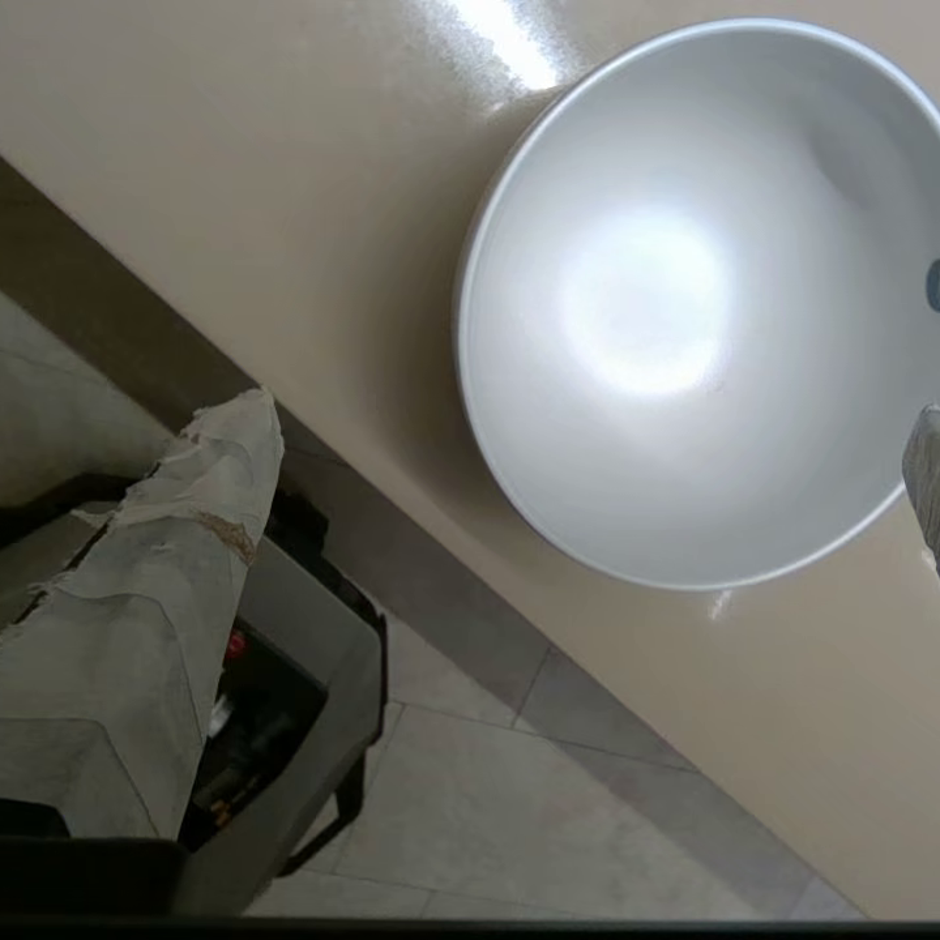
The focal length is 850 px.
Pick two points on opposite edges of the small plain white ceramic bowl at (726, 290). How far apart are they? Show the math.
True size ≈ 11.4 cm
Opposite edges: (560, 547), (879, 55)
Size in pixels = sqrt((879 - 560)^2 + (547 - 55)^2) = 586 px
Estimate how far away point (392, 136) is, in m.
0.20
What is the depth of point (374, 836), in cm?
135.9
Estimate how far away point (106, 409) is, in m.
1.06
